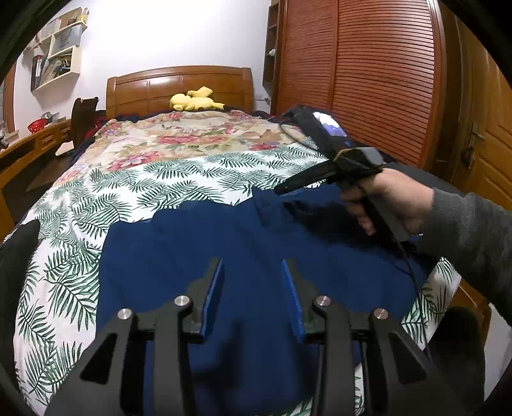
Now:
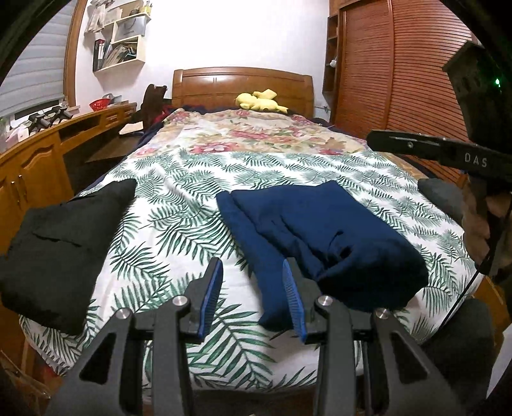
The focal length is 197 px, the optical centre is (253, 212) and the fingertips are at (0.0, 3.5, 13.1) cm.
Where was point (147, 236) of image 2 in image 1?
[41, 292]
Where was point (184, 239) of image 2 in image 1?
[68, 294]
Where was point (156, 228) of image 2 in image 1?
[49, 281]
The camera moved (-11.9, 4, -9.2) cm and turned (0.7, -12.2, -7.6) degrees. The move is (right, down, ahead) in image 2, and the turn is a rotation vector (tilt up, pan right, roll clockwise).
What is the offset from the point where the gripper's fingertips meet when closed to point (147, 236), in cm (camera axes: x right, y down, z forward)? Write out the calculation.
Same point in image 1: (41, 292)
Lens distortion: too large to triangulate
Depth ~ 29.6 cm
Right of the camera ~ -17.9 cm
Down from the camera ~ 4.0 cm
Offset = (right, down, depth) - fingertips = (-17.9, 4.0, 29.6) - (0.0, 3.5, 13.1) = (-17.9, 0.5, 16.5) cm
Between the fingers? no
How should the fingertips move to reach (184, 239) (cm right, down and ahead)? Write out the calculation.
Same point in image 1: (68, 294)
Lens distortion: too large to triangulate
Depth ~ 30.4 cm
Right of the camera ~ -11.2 cm
Down from the camera ~ 4.3 cm
Offset = (right, down, depth) - fingertips = (-11.2, 4.3, 30.4) - (0.0, 3.5, 13.1) = (-11.2, 0.8, 17.3) cm
Between the fingers? no
